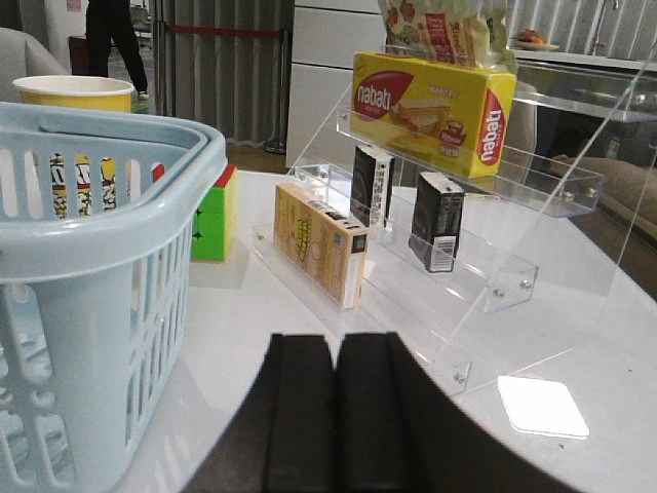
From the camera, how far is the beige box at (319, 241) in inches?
20.2 inches

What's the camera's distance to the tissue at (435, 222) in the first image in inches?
16.3 inches

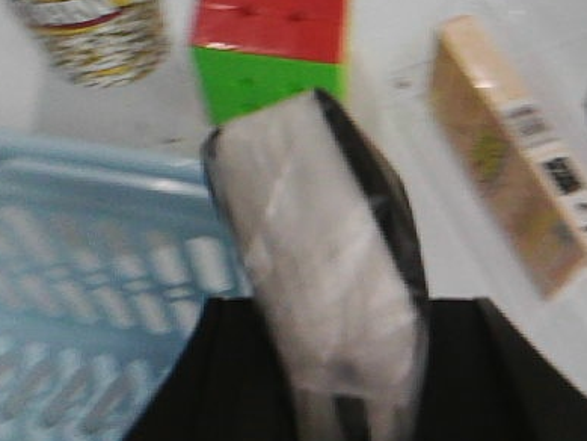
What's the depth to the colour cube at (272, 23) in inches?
11.8 inches

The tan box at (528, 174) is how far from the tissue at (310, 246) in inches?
12.7 inches

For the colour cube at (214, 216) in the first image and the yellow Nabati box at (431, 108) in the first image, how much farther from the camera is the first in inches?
3.2 inches

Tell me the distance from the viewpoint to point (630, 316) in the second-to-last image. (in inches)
21.8 inches

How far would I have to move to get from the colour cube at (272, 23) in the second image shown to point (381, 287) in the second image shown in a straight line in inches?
9.0 inches

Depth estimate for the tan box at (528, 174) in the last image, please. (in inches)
15.4 inches

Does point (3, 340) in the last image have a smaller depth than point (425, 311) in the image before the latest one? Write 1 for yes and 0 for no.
1

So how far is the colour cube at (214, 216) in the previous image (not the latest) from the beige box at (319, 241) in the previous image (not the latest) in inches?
5.1 inches

